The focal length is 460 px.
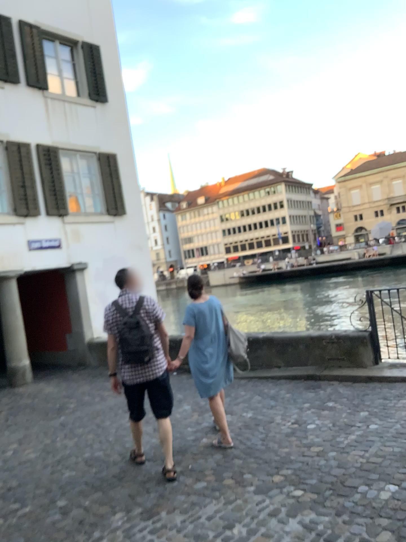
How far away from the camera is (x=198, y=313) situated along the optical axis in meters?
4.20

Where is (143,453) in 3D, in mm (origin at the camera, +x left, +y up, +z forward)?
(534, -1723, 4199)

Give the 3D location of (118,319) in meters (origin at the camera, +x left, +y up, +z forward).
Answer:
(0.67, -0.44, 3.68)

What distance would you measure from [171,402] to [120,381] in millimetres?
527

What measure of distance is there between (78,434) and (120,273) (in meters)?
2.23

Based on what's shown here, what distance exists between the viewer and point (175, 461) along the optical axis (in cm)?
393

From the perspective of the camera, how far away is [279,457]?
3.73 meters

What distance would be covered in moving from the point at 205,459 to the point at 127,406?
804mm

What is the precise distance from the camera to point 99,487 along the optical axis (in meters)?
3.60

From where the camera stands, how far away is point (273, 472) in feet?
11.3

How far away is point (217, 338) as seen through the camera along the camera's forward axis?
13.9 ft

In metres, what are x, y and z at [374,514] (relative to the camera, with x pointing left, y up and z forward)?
(-1.02, -1.47, 2.70)

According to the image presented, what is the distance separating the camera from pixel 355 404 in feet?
16.2

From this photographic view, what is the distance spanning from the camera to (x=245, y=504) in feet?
9.93

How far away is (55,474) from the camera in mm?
3961
